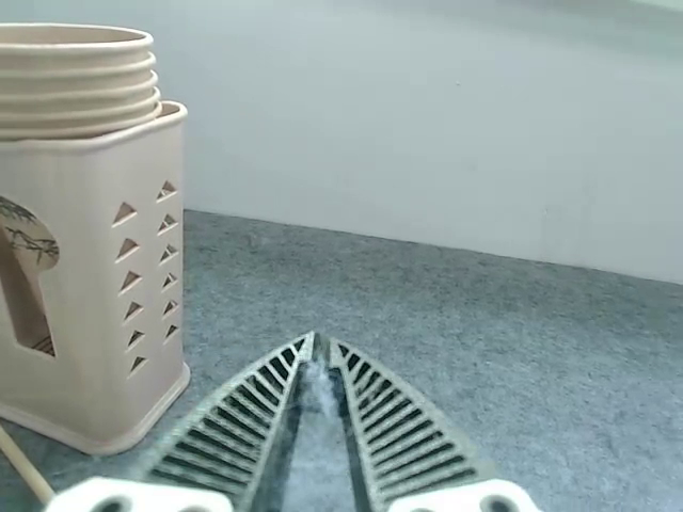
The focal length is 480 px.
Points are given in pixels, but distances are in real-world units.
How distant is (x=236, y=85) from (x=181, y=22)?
63 mm

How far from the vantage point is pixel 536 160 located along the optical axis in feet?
1.461

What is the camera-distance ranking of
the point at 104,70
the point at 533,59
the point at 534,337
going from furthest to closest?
1. the point at 533,59
2. the point at 534,337
3. the point at 104,70

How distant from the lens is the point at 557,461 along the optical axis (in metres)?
0.273

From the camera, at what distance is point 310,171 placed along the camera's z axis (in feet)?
1.497

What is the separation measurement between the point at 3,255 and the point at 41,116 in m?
0.072

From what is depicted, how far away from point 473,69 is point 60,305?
35.6 centimetres

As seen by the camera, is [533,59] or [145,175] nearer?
[145,175]

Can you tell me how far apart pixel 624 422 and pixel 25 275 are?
343mm

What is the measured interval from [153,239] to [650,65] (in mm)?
417

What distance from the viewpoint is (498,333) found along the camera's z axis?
37.2cm

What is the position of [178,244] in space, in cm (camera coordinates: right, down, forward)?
(-8.4, -0.6, 23.2)

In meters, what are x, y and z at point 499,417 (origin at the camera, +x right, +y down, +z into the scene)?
(0.089, 0.099, 0.295)

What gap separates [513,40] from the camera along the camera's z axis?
398 mm

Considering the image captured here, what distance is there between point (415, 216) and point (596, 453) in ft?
0.855

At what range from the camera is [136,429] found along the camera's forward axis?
9.56 inches

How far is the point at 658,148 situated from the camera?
43.6 centimetres

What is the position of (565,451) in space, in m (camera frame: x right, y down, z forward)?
(0.123, 0.113, 0.280)

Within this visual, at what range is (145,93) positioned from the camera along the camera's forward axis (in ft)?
0.595

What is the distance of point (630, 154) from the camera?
1.441ft

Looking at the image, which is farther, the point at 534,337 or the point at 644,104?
the point at 644,104

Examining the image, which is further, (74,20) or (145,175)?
(74,20)

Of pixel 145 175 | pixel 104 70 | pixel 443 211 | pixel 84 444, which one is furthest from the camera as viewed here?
pixel 443 211
